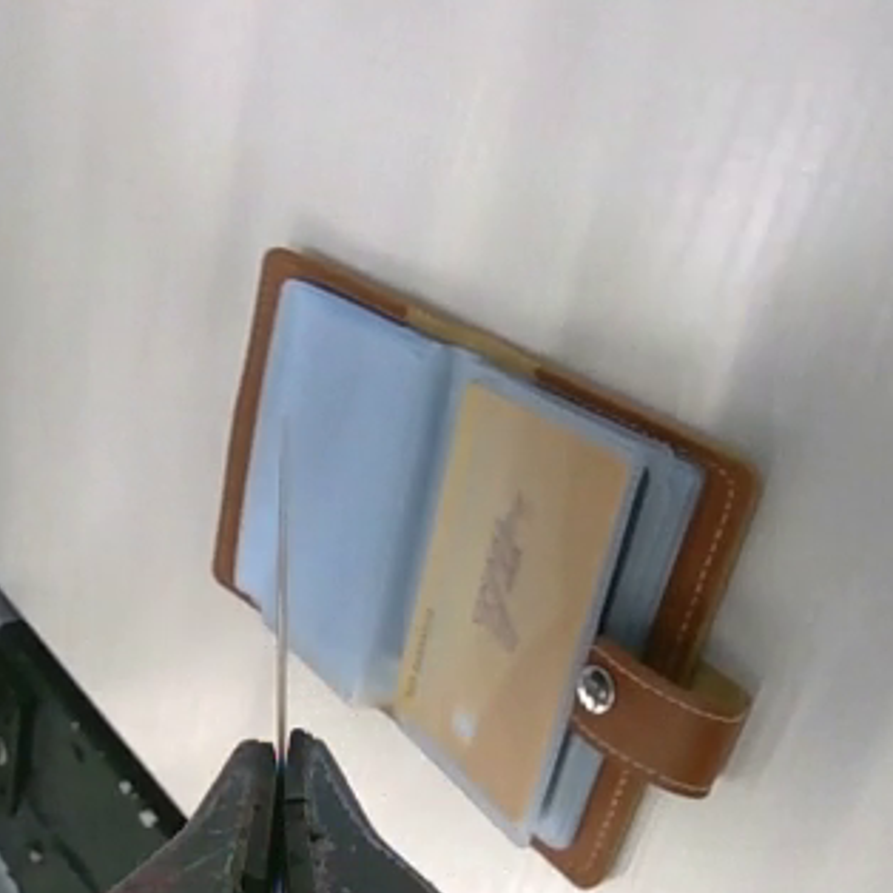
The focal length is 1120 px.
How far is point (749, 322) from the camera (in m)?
0.20
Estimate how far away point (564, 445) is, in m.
0.23
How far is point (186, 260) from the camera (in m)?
0.35
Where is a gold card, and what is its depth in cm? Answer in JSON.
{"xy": [530, 513], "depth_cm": 23.7}
